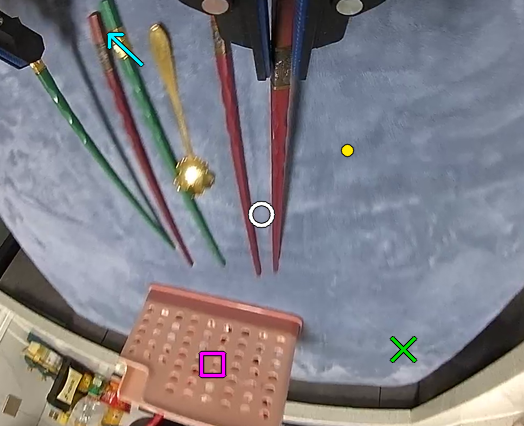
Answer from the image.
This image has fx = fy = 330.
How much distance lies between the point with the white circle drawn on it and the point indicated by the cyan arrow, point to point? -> approx. 167 millimetres
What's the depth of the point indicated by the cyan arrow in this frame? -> approx. 169 millimetres
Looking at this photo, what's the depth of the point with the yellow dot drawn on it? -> approx. 194 millimetres
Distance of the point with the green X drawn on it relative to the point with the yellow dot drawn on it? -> approx. 321 millimetres
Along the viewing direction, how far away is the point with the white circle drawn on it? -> approx. 253 millimetres
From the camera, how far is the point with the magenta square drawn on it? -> approx. 320 millimetres
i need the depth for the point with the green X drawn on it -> approx. 387 millimetres
